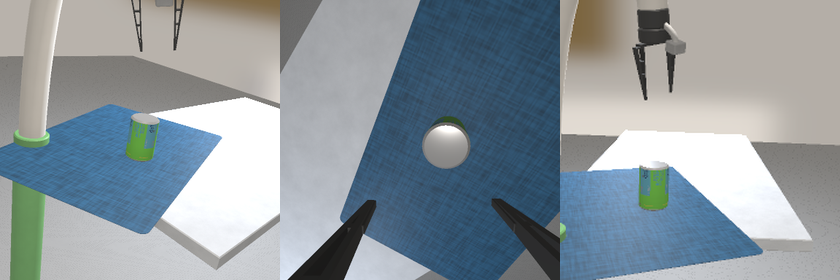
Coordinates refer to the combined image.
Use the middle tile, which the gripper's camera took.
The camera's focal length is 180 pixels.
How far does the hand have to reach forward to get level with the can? about 16.7cm
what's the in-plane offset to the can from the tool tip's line right by 3.4cm, then up by 1.3cm
